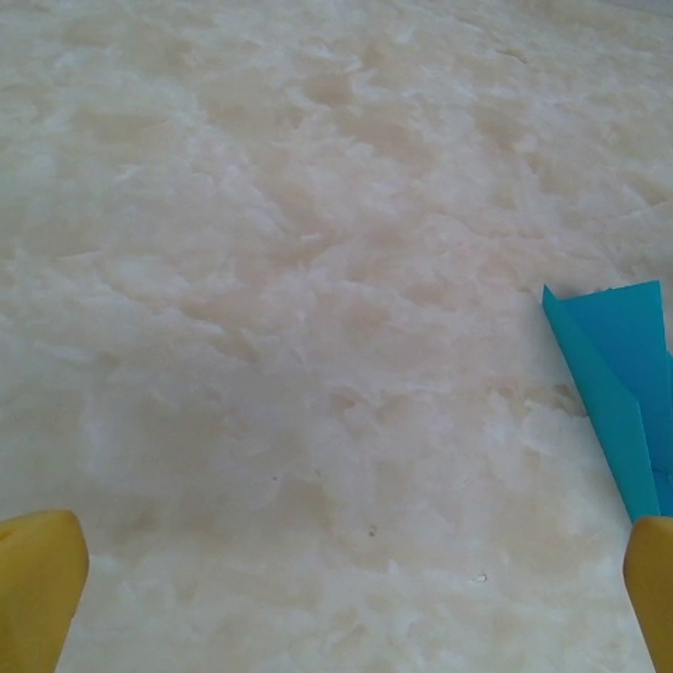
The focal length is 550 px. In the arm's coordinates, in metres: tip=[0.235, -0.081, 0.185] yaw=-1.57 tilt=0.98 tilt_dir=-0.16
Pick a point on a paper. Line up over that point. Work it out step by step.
Paper: pixel (627, 380)
Spot straight below the gripper: (263, 604)
Gap right in the picture: about 0.178 m
Gap up in the picture: about 0.108 m
Picture right, in the arm's axes = (cos(yaw), sin(yaw)) = (cos(-1.57), sin(-1.57)) = (0.001, -1.000)
Picture up, in the arm's axes = (-sin(yaw), cos(yaw)) = (1.000, 0.001)
Move = gap right * picture right + gap up * picture up = 0.178 * (0.001, -1.000) + 0.108 * (1.000, 0.001) = (0.108, -0.178) m
Goal = tip + move = (0.235, -0.081) + (0.108, -0.178) = (0.343, -0.259) m
Length of the move = sqrt(0.108^2 + (-0.178)^2) = 0.208 m
Already lined up (within 0.02 m)? 0.208 >= 0.02, so no
